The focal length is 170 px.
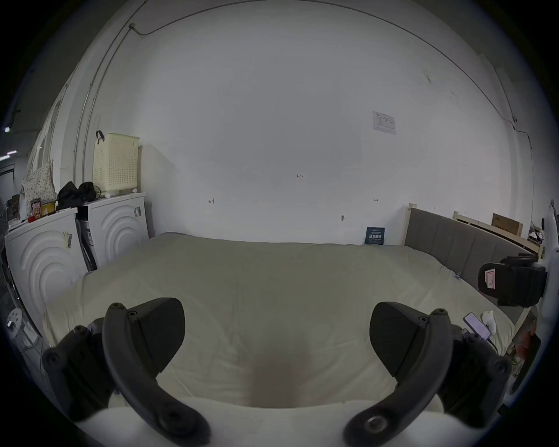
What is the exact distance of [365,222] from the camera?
1.172 m

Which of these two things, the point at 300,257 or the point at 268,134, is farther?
the point at 268,134

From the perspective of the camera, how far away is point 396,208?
113.1 cm

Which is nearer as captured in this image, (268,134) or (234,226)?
(268,134)

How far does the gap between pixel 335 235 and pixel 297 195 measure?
41.7 cm

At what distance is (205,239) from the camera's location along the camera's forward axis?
3.622 feet

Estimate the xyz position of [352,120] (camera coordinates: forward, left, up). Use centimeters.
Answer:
(99.1, -54.0, 77.1)

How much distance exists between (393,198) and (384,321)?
1.375 m

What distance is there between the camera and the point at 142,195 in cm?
101.3

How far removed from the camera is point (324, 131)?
1.026m

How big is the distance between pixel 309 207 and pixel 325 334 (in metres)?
0.885

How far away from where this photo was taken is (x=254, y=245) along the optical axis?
105.1 cm

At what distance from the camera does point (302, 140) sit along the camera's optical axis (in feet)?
3.443

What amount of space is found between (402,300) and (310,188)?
88.5 cm

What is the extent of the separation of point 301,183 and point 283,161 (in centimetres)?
19.6

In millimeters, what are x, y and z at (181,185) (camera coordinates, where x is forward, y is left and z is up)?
(1138, 775, 309)

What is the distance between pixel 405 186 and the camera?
1082mm

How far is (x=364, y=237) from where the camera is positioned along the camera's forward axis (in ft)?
3.930

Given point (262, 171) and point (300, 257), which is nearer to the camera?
point (300, 257)

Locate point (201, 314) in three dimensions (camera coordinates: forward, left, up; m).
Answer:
(0.432, 0.246, -0.285)

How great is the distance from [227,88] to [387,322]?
1.485 m
